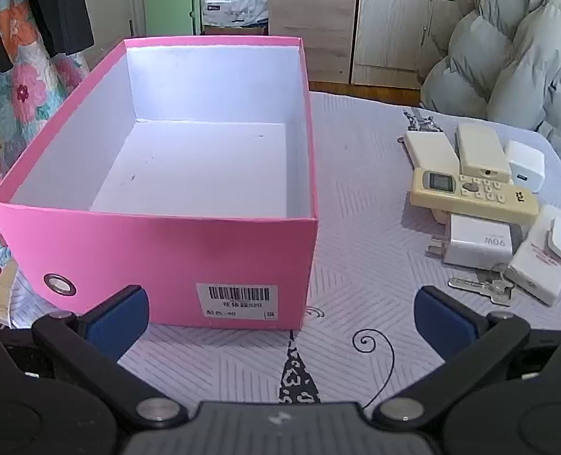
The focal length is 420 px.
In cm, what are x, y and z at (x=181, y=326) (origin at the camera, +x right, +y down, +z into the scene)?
(-6.9, 7.0, 28.2)

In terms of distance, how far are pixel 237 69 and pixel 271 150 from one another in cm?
9.9

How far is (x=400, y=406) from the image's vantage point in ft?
0.202

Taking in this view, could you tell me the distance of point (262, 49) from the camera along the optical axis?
16.48 inches

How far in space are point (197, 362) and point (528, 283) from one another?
0.269m

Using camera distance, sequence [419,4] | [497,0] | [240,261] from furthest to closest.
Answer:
[419,4]
[497,0]
[240,261]

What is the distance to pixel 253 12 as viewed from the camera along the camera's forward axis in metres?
2.012

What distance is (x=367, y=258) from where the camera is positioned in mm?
337

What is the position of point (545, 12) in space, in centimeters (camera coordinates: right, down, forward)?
(59.2, -46.1, 69.1)

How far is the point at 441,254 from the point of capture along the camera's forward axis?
339 millimetres

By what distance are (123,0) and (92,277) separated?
2.319 metres

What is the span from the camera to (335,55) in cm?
202.8

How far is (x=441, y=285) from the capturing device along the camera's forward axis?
31.7 cm

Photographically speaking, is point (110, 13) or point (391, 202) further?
point (110, 13)

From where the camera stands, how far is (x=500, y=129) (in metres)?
0.498

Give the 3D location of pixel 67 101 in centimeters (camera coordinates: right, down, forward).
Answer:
(-17.8, -10.3, 30.4)

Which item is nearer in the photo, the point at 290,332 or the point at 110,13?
the point at 290,332

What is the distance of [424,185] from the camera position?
1.141 feet

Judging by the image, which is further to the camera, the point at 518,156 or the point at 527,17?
the point at 527,17

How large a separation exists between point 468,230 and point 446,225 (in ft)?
0.075

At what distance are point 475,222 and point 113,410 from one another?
33.3 centimetres

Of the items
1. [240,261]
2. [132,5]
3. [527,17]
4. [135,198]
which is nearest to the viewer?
[240,261]

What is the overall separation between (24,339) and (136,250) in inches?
5.72
